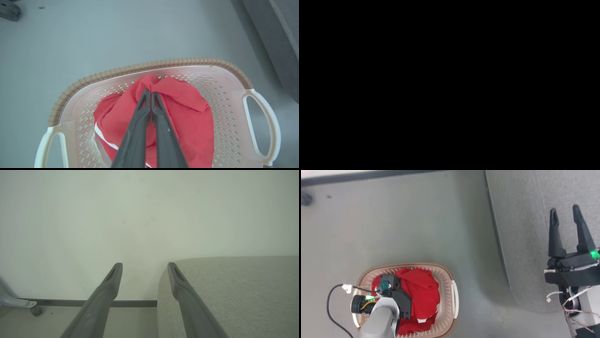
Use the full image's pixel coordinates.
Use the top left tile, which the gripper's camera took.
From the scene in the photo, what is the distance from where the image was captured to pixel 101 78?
0.543 ft

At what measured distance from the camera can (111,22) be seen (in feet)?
1.054

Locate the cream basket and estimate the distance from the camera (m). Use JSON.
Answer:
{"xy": [163, 63], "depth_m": 0.167}

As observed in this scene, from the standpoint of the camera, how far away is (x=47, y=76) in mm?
289

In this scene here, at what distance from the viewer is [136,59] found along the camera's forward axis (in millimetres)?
316

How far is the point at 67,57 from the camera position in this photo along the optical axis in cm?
29.9

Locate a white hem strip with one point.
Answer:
(105, 141)

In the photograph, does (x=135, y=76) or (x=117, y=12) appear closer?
(x=135, y=76)

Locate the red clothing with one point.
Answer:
(184, 109)

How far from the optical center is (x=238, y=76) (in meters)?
0.177

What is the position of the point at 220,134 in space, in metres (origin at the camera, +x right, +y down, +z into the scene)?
(0.141, 0.091, 0.226)

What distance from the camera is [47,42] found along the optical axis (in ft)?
0.978

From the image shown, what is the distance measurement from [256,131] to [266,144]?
0.051m

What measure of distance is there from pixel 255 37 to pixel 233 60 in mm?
124

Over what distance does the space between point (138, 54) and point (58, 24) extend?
24.1 cm

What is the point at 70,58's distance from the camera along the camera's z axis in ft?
0.984

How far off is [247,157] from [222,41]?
318mm

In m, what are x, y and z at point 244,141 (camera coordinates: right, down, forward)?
(0.156, 0.086, 0.183)

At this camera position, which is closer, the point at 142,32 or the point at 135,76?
the point at 135,76
